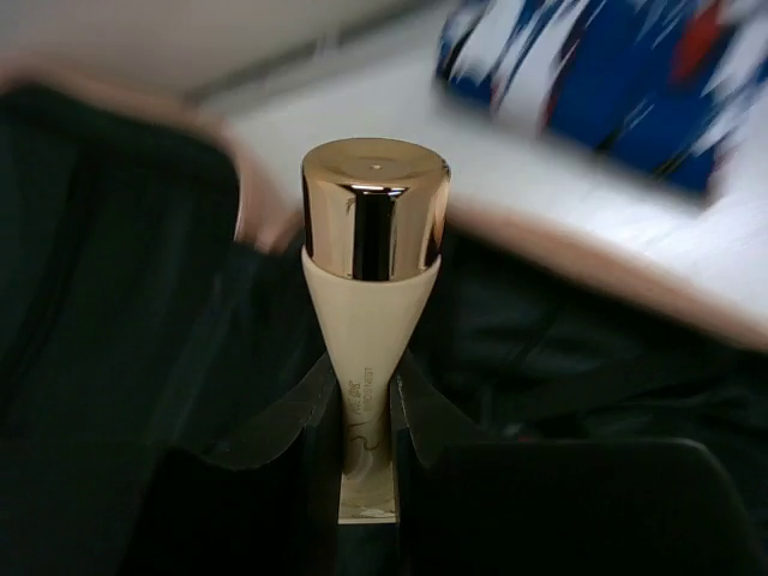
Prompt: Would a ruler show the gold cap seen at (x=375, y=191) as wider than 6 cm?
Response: no

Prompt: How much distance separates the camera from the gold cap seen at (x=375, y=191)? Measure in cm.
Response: Roughly 8 cm from the viewpoint.

